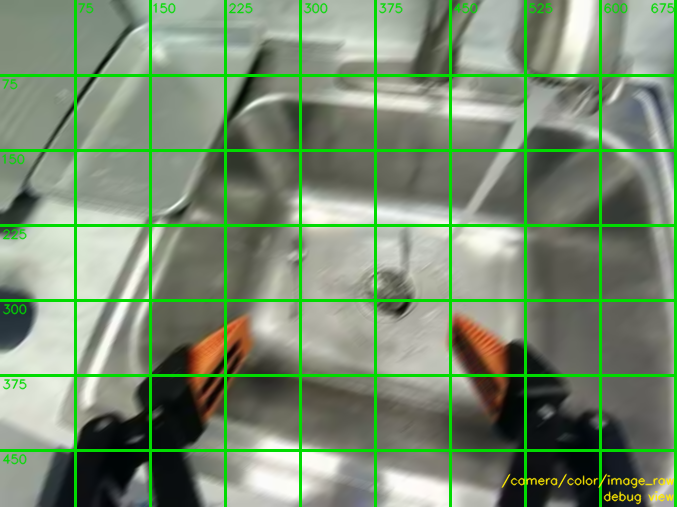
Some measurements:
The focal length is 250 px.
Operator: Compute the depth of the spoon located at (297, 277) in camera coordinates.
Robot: 49.5 centimeters or so.
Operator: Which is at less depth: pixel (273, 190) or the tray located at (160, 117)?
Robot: The tray located at (160, 117) is closer to the camera.
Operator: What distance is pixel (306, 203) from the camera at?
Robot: Roughly 51.3 centimeters from the viewpoint.
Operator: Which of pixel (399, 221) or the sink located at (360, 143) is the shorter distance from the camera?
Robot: That would be the sink located at (360, 143).
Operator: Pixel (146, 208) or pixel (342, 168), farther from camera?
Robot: It's pixel (342, 168).
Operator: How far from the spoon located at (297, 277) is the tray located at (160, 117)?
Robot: ~32.4 centimeters
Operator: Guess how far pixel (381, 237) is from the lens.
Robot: It's 50.3 centimeters away.
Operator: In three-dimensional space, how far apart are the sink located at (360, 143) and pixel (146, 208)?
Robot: Around 30.3 centimeters, point to point.
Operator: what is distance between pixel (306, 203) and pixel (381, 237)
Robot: 16.8 centimeters
